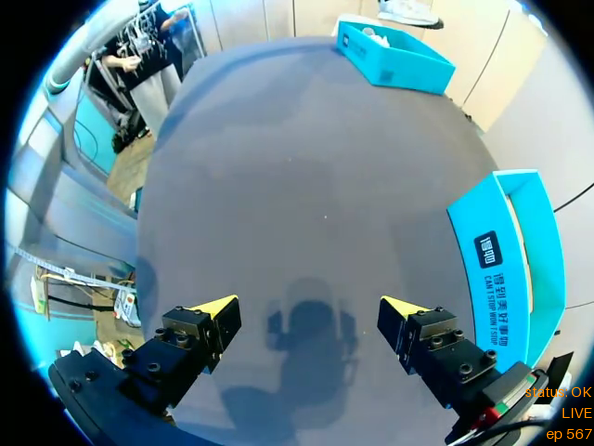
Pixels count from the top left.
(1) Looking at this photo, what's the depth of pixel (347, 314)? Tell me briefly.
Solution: Its depth is about 0.265 m.
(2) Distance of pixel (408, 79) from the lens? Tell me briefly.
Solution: The camera is 0.409 m from pixel (408, 79).
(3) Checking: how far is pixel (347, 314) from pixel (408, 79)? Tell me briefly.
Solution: About 0.648 m.
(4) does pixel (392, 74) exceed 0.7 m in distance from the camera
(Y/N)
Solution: N
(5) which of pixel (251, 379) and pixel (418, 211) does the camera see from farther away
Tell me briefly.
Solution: Pixel (418, 211), by depth.
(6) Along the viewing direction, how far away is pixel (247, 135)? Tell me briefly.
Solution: 0.370 m from the camera.
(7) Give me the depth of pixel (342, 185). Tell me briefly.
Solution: The camera is 0.330 m from pixel (342, 185).
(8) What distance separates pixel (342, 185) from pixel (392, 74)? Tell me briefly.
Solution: 0.418 m or so.
